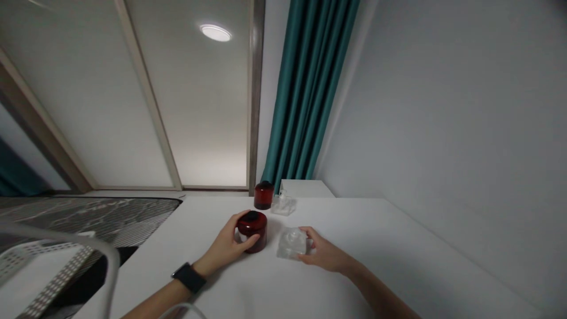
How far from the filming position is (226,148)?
69.51 inches

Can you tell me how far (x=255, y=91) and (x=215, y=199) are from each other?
160.5cm

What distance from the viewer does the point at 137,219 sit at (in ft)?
2.176

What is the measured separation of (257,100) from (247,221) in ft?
3.623

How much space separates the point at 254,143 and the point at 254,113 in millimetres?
327

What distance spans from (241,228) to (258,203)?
7.35 inches

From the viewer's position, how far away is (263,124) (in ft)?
3.783

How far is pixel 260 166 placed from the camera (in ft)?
4.616

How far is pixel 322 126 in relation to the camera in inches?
44.22

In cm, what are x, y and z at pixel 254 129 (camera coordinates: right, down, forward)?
(-25.3, -37.9, 122.0)

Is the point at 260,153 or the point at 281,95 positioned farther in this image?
the point at 260,153

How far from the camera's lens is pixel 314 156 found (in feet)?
4.184

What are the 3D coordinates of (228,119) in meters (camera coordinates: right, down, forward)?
(-0.616, -0.624, 1.559)

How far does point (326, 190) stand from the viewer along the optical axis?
53.42 inches

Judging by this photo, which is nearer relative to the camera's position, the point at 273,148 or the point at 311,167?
the point at 273,148

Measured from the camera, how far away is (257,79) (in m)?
0.998

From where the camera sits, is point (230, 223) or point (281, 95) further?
point (281, 95)

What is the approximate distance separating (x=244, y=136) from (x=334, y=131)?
107.3cm

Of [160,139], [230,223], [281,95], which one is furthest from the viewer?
[160,139]

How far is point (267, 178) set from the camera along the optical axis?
4.547 ft

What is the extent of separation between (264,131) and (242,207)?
1.188m

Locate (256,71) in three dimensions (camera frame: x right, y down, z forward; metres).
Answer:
(-0.189, -0.836, 0.974)

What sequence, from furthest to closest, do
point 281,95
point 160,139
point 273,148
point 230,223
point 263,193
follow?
1. point 160,139
2. point 273,148
3. point 281,95
4. point 263,193
5. point 230,223
